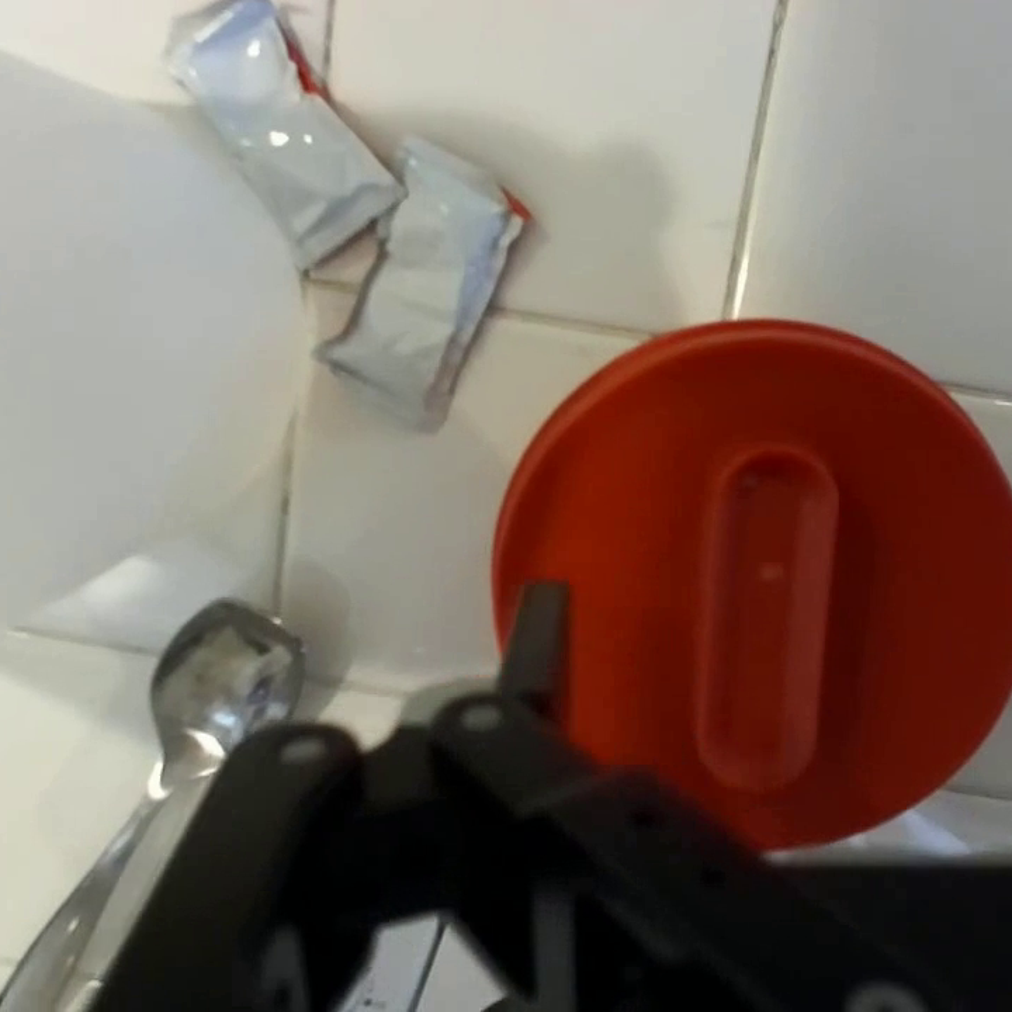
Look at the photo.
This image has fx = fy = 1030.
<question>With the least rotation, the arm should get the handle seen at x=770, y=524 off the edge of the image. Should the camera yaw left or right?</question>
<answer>left</answer>
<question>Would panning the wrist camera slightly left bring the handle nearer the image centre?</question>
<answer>no</answer>
